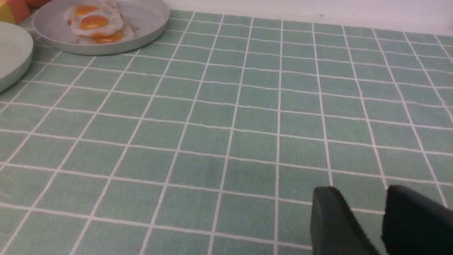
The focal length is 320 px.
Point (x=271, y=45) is 0 millimeters above the table.
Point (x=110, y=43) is 20 millimeters above the table.
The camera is 224 millimeters above the table.
